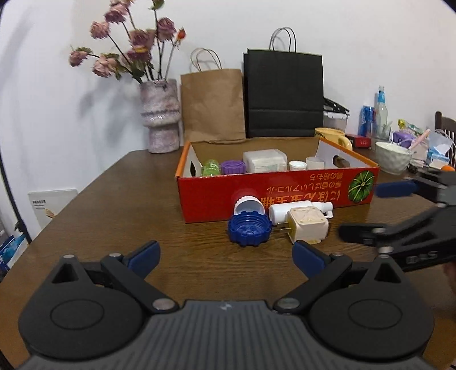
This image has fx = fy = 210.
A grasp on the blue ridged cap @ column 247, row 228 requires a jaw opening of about 0.051 metres.
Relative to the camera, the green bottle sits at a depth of 0.406 metres.
